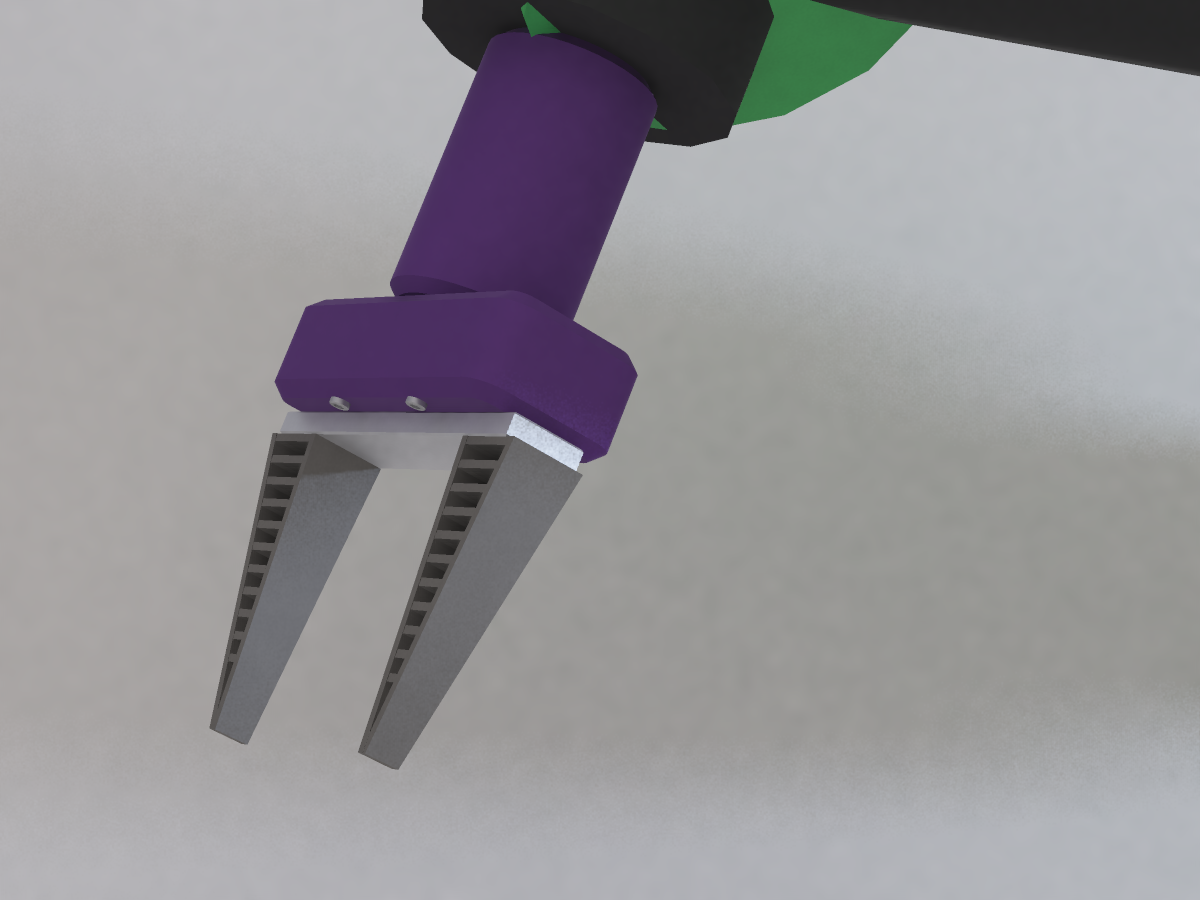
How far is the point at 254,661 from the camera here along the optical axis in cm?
81.5

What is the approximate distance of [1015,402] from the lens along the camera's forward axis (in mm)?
1000

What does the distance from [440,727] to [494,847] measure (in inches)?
1.60

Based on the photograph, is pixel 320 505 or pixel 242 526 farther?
pixel 242 526

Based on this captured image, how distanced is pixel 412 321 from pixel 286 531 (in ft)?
0.215

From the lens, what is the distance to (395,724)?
29.72 inches

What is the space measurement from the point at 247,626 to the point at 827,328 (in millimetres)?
264

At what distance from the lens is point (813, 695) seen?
94.1 centimetres

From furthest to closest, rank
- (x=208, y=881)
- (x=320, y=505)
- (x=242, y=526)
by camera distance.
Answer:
(x=242, y=526), (x=208, y=881), (x=320, y=505)

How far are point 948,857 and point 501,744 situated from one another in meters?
0.124

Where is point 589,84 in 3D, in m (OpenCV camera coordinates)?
(-0.002, -0.085, 0.803)

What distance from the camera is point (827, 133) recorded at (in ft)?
3.493

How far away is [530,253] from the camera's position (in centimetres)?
79.4

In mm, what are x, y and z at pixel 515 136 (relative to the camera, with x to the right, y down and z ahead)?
(-20, -73, 799)

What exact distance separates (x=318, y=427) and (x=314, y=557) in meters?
0.031

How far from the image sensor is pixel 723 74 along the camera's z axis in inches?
31.71

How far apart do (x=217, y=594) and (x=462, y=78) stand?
20.6 centimetres

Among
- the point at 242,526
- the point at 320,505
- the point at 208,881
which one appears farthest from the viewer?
the point at 242,526

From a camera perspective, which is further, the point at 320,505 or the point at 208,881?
the point at 208,881

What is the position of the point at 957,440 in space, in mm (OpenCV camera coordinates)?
(103, -3, 992)

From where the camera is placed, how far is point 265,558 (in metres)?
0.829

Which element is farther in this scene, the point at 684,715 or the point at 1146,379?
the point at 1146,379

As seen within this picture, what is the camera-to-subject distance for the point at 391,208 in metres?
1.050
